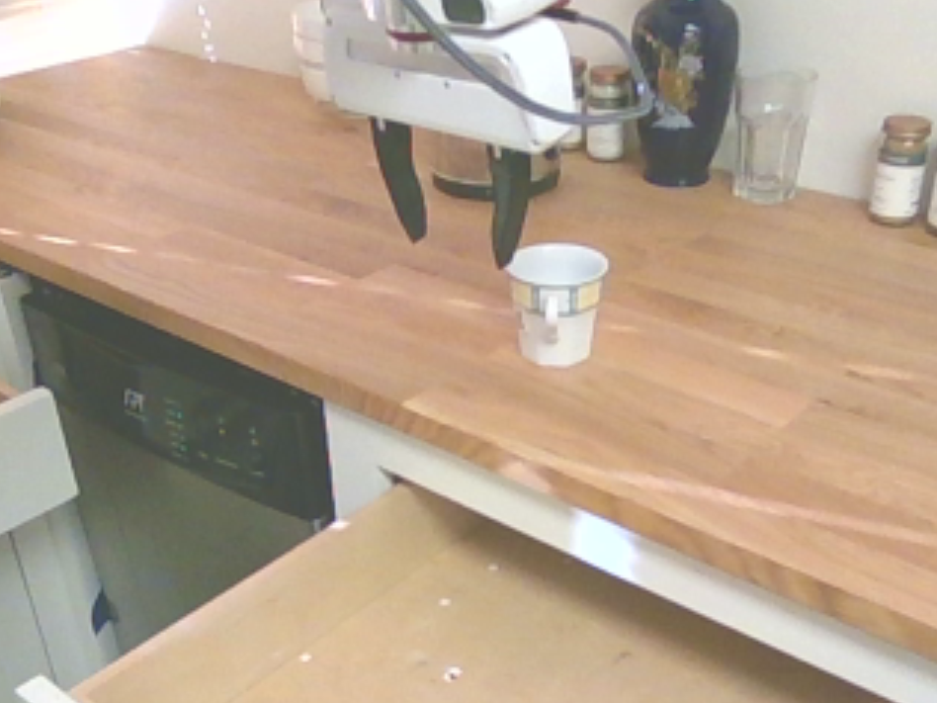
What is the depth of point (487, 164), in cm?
77.6
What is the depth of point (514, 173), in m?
0.774
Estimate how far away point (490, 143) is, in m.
0.764
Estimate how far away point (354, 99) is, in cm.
81.9
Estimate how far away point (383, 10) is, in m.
0.718
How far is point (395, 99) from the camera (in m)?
0.791
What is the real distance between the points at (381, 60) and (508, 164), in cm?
11.6
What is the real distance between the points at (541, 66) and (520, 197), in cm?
10.8
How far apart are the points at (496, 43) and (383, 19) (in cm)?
7.9
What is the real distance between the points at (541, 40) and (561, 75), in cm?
2.6
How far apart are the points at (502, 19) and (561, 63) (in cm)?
5.4
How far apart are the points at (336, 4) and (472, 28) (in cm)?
14.2
